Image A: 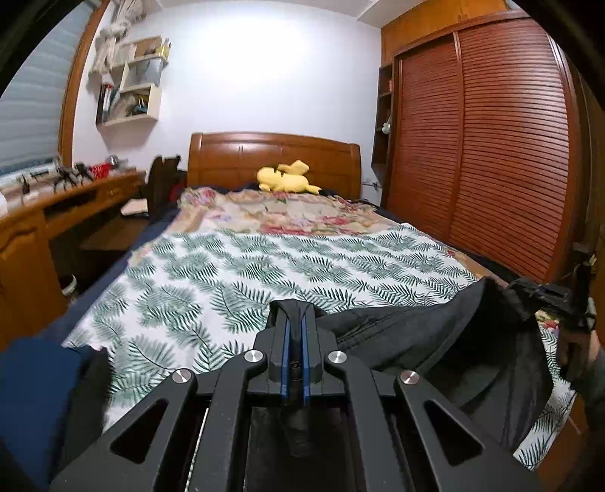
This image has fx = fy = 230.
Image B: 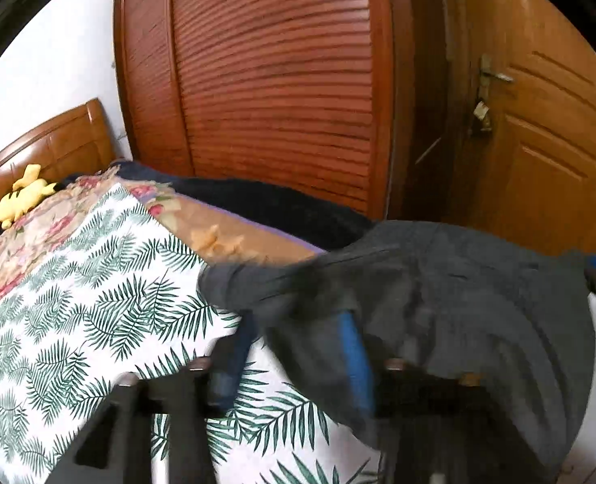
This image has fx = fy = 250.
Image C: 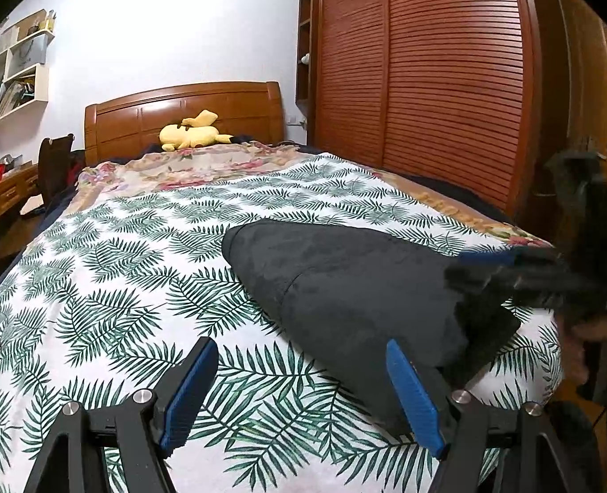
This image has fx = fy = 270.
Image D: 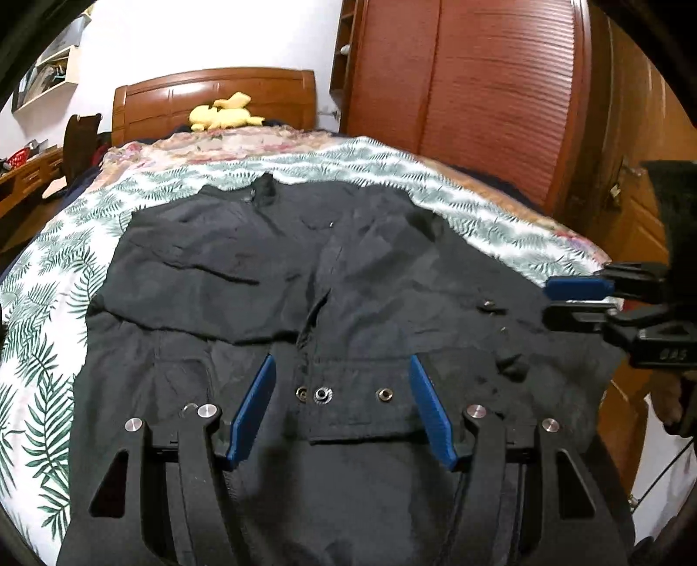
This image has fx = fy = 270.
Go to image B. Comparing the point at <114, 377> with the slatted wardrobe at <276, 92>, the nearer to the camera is the point at <114, 377>.
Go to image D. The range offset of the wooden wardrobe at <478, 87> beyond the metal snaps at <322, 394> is 0.52 metres.
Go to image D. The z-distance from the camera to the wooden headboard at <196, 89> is 1.14 metres.
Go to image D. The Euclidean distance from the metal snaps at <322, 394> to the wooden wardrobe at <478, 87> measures 1.11 metres.
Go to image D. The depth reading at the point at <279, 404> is 0.15 metres.
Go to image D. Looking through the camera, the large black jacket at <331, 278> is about 0.24 metres away.
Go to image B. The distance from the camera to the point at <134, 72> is 0.79 metres.
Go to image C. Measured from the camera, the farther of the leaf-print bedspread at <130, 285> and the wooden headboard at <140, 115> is the wooden headboard.
